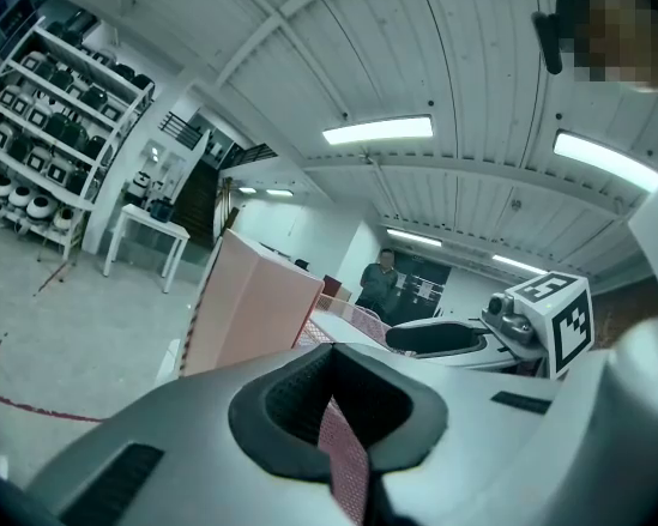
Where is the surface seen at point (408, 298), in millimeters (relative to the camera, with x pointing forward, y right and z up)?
(4645, 2142, -992)

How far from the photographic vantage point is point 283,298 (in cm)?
13.1

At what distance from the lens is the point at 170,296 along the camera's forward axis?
1814 mm

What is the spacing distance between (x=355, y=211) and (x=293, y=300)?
3.887 meters

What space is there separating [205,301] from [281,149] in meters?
3.331

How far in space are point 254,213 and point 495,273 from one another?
276.47 inches

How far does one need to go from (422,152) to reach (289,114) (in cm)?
191.4

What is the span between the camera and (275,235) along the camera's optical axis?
4759 mm

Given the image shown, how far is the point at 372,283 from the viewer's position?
2.645 metres

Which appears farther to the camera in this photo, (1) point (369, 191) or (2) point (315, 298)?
(1) point (369, 191)

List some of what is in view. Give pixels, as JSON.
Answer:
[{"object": "pink mesh wall", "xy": [342, 458]}]

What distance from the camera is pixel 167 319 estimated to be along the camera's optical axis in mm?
1421

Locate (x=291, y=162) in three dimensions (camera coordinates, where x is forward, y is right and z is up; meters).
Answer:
(3.015, -0.689, 1.852)

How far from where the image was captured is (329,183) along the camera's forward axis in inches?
149.64

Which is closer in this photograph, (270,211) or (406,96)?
(406,96)

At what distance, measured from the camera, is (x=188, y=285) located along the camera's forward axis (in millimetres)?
2392

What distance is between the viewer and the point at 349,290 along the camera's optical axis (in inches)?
160.17

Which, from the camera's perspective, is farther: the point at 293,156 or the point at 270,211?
the point at 270,211
